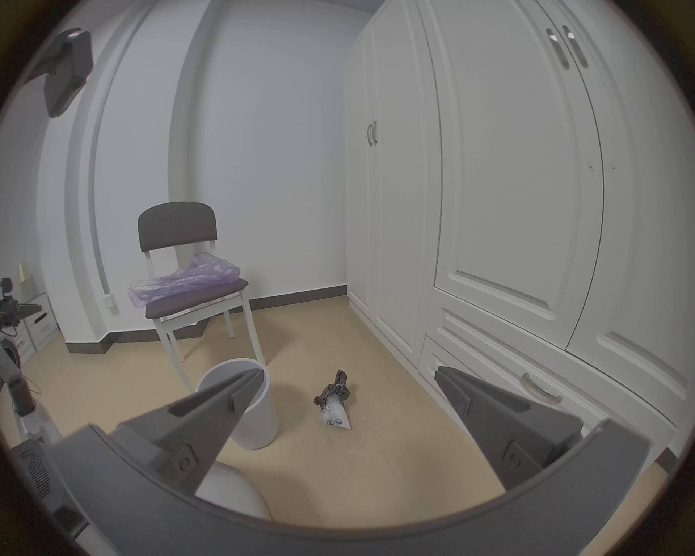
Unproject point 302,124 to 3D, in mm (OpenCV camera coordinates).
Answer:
(-315, -1095, 1081)

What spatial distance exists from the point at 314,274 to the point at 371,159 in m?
0.935

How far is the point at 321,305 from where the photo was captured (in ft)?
4.698

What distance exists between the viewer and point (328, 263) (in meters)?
1.474

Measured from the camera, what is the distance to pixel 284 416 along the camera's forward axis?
0.572 m

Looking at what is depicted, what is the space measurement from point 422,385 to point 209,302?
0.892 m

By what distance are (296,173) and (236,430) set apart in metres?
1.406

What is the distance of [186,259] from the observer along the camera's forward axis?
0.944 m

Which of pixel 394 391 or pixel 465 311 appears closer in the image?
pixel 465 311

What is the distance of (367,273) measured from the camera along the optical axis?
3.311ft

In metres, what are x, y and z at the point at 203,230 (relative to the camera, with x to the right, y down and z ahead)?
(-0.712, -0.237, 0.775)

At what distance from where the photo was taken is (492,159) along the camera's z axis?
311 millimetres

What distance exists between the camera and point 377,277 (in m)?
0.913

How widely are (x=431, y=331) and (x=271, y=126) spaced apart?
1.531 metres

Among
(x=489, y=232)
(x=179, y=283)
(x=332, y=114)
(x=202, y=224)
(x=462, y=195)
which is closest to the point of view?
(x=489, y=232)

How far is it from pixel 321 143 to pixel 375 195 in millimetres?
765

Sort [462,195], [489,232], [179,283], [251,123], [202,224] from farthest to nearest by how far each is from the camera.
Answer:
[251,123] > [202,224] > [179,283] > [462,195] > [489,232]

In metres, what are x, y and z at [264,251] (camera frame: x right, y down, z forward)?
(-0.594, -0.198, 1.268)

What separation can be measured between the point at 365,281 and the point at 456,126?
834 millimetres

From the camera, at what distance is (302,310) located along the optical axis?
53.75 inches

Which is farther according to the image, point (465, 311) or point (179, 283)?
point (179, 283)

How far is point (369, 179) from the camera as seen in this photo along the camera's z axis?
33.07 inches

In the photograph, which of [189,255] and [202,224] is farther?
[189,255]
